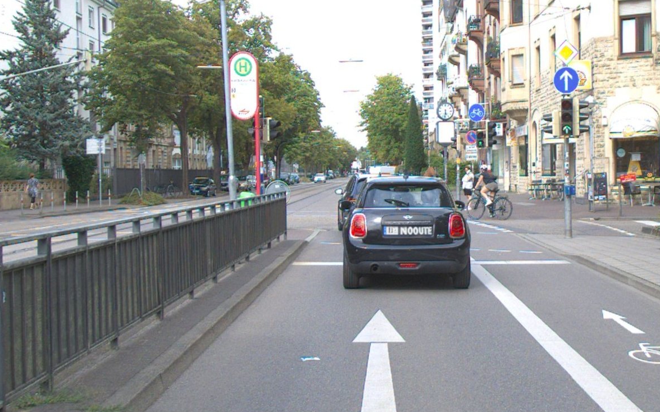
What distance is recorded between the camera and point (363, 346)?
26.0 ft

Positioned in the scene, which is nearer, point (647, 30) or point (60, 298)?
point (60, 298)

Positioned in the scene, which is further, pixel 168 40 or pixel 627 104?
pixel 168 40

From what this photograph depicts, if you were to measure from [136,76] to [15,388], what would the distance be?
50.6 m

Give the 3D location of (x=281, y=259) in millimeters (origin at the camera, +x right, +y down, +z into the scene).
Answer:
(-761, 798, 14531)

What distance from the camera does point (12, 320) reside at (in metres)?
5.27

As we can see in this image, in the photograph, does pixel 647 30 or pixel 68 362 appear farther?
pixel 647 30

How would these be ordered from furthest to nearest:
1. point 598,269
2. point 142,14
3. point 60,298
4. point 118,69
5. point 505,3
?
point 142,14 > point 118,69 > point 505,3 > point 598,269 > point 60,298

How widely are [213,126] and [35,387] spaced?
241 ft

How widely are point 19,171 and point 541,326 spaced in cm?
4162

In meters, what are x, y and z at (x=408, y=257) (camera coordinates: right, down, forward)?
(0.97, 0.62, 11.23)

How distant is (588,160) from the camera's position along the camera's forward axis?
34.3 metres

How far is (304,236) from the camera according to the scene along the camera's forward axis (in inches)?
828

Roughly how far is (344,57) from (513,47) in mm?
18186

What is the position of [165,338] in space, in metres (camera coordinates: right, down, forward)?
(-1.35, 1.03, 7.66)

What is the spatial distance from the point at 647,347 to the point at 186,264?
471cm

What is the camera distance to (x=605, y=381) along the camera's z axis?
6446mm

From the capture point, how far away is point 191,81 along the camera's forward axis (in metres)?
59.9

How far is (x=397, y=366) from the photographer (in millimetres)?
7040

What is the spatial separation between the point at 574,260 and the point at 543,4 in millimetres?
29897

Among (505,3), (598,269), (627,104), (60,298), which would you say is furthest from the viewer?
(505,3)

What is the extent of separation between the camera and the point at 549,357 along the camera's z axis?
7310 mm

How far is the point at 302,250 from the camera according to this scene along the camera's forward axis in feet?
57.3
